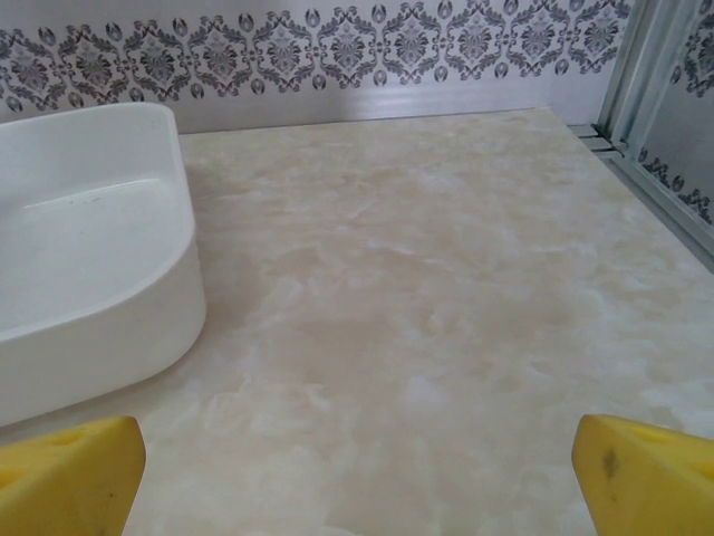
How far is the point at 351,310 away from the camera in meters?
0.253

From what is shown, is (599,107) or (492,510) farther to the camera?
(599,107)

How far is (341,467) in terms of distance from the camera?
18.5cm

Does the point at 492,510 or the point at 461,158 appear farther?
the point at 461,158

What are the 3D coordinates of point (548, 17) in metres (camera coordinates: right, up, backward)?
(0.175, 0.234, -0.398)

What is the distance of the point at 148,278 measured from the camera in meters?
0.181

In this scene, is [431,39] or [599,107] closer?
[431,39]

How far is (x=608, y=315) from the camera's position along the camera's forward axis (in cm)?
24.0

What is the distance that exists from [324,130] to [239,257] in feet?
0.654

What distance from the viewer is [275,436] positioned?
19.7 cm

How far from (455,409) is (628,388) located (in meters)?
0.084

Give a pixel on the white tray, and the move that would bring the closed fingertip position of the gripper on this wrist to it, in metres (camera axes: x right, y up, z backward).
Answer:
(89,246), offset (-0.189, 0.054, -0.213)

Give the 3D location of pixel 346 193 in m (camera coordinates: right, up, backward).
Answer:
(-0.009, 0.062, -0.348)

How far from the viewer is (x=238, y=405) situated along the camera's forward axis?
21.0cm

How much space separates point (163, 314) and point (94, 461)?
0.414 feet

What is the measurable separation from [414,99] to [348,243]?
21.9cm

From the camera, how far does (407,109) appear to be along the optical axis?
0.448 metres

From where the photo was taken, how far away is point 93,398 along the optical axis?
8.49 inches
